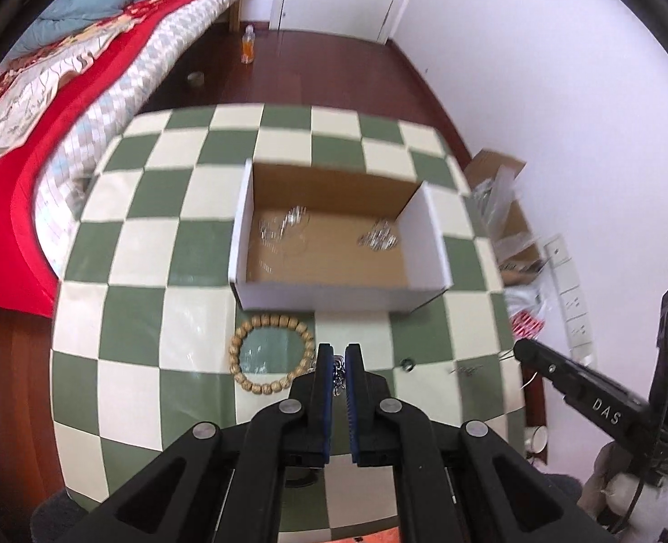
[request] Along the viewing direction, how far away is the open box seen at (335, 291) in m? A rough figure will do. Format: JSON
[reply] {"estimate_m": 0.21}
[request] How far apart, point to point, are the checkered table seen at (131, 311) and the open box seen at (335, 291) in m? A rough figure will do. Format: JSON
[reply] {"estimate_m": 0.20}
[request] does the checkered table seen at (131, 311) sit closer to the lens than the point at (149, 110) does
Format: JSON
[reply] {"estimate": true}
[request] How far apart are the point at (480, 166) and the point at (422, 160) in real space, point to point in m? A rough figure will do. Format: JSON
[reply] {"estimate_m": 0.52}
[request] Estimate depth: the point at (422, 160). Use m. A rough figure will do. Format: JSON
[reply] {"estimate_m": 0.40}
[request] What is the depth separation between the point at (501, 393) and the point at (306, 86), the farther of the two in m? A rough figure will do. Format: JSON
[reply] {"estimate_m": 0.88}
